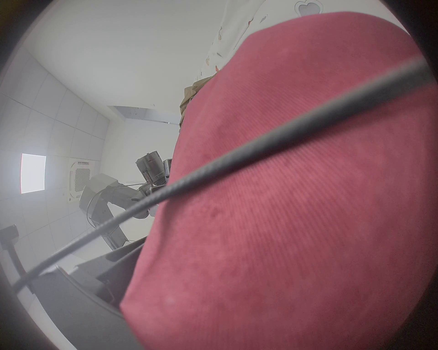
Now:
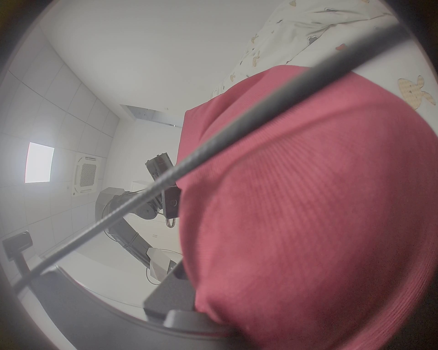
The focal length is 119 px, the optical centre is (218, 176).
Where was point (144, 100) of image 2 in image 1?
[130, 98]
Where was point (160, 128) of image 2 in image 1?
[151, 126]
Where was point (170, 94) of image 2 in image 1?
[154, 89]
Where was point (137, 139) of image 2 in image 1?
[128, 139]
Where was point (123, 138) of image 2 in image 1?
[115, 140]
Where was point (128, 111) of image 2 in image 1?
[117, 112]
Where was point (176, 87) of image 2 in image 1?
[158, 81]
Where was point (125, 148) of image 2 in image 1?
[118, 149]
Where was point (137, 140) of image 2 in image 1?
[129, 139]
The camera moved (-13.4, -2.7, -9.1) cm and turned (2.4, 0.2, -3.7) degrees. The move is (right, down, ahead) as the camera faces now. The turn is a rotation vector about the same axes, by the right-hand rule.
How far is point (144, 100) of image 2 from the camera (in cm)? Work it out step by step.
In image 1: (130, 98)
Lens distortion: too large to triangulate
Depth ≈ 168.8 cm
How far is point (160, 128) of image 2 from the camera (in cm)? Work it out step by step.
In image 1: (151, 126)
Lens distortion: too large to triangulate
Depth ≈ 307.0 cm
